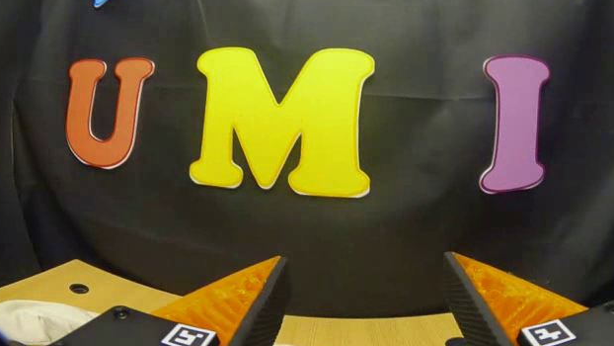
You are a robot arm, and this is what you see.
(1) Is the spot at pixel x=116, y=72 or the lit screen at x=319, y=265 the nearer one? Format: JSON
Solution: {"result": null}
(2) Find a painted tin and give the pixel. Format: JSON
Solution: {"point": null}
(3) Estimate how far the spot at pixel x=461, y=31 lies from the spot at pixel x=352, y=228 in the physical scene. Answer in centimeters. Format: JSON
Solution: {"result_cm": 48.7}
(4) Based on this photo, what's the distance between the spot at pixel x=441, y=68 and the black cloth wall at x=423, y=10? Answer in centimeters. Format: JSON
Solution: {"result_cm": 14.6}
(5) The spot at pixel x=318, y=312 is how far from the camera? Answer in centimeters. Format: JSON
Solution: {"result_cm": 64.0}
